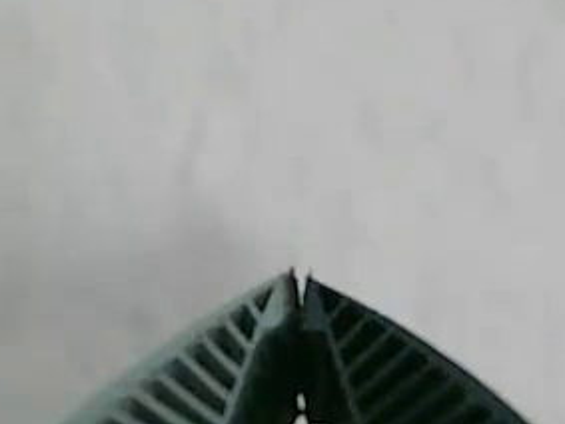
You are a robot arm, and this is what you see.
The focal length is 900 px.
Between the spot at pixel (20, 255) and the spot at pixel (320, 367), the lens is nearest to the spot at pixel (320, 367).
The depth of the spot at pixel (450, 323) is 6.6 inches.
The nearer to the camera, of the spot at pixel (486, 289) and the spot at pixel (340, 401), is the spot at pixel (340, 401).
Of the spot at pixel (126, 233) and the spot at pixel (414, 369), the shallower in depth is the spot at pixel (414, 369).
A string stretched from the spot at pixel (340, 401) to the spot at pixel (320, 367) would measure 0.4 inches.
